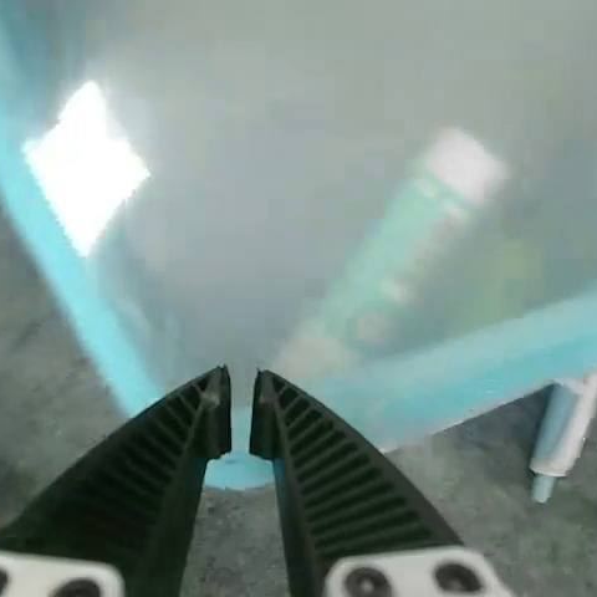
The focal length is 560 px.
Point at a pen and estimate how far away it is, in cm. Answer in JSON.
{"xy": [565, 430], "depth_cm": 17.7}
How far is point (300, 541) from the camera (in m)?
0.09
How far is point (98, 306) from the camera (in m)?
0.16
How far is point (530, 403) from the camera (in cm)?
17.8
